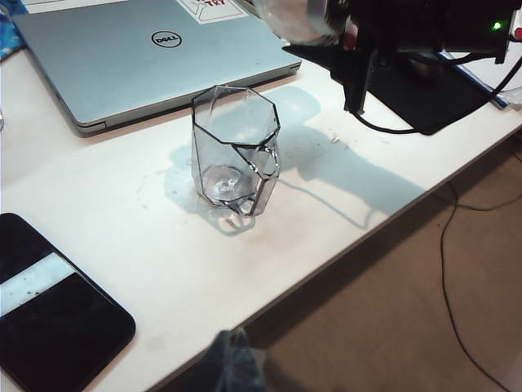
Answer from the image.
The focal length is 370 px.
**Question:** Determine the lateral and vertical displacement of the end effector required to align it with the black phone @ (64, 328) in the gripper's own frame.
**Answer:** 0.147 m left, 0.144 m down

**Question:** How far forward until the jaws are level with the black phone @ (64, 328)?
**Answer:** 0.132 m

